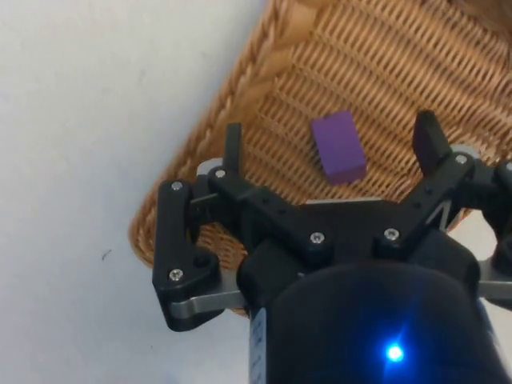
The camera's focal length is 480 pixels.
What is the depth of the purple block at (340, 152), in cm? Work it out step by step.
True size ≈ 5.3 cm
Edges: (329, 115), (350, 181)
Size in the image = √((350 − 329)² + (181 − 115)²) = 69 px
Distance from the camera = focal length × true size ÷ size in the image = 480 × 5.3 ÷ 69 = 36.9 cm
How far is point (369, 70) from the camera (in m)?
0.342
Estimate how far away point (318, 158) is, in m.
0.379
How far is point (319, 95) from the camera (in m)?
0.353
